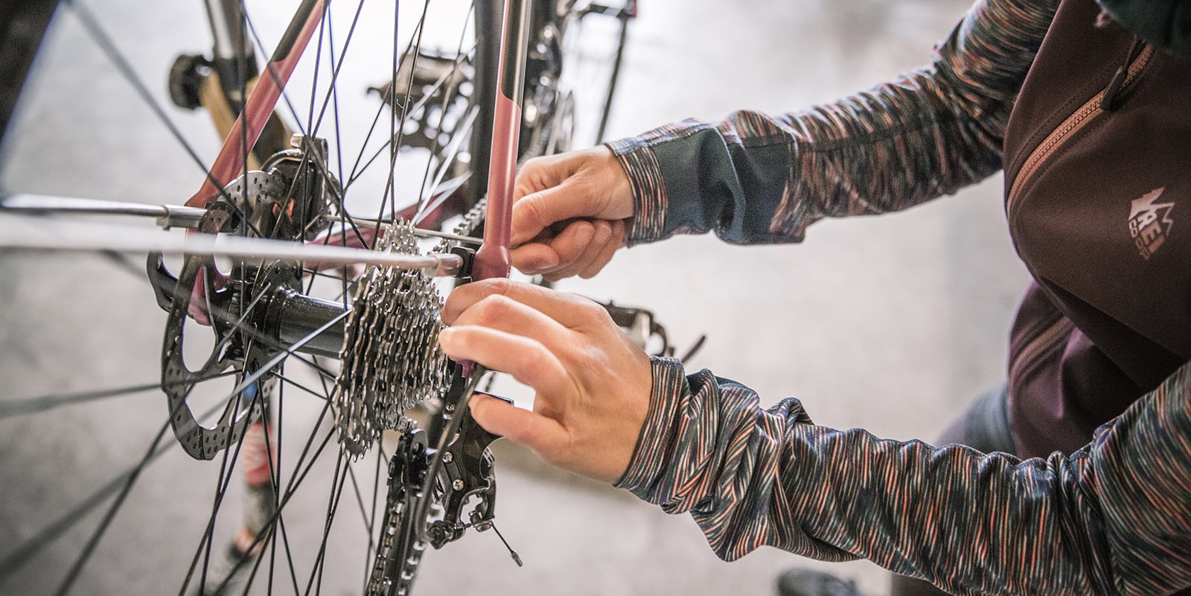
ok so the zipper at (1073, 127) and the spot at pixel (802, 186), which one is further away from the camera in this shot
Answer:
The spot at pixel (802, 186).
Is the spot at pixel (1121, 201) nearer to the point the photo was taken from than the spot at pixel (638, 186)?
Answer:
Yes.
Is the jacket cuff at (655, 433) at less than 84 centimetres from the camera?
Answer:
Yes.
